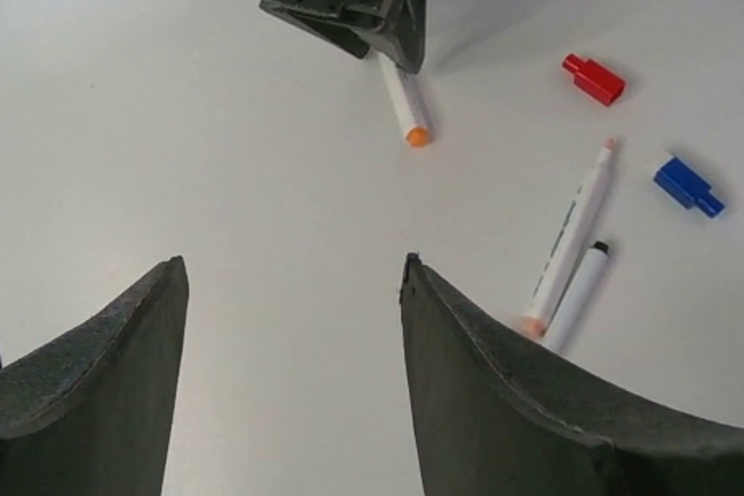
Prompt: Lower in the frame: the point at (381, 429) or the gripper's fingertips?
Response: The point at (381, 429).

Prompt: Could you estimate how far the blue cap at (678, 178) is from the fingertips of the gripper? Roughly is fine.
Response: 27cm.

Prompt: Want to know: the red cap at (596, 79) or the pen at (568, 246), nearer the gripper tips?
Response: The pen.

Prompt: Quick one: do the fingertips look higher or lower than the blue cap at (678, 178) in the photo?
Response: Lower.

